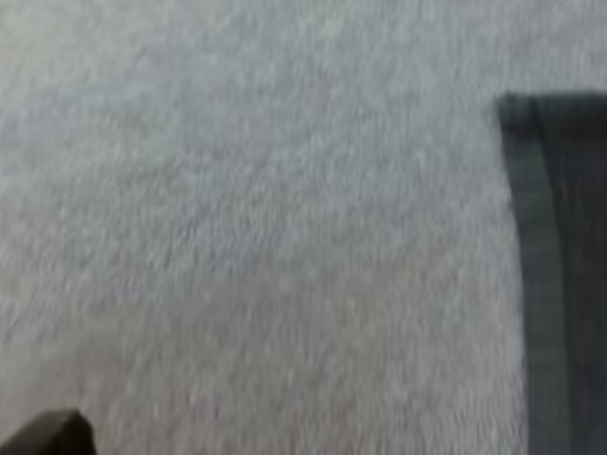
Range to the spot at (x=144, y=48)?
Approximately 39.8 centimetres.

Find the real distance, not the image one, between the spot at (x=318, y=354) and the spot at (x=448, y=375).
About 4.4 centimetres apart.

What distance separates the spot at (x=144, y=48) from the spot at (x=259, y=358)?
That's roughly 12.9 centimetres.

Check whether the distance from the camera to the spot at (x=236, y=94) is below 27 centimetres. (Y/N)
N.

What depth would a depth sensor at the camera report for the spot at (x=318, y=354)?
Estimated at 35.0 centimetres.

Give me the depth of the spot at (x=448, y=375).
It's roughly 33.9 centimetres from the lens.

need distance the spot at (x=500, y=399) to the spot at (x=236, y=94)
Somewhere around 14.6 centimetres.

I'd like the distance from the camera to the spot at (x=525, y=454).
The camera is 32.7 centimetres from the spot at (x=525, y=454).

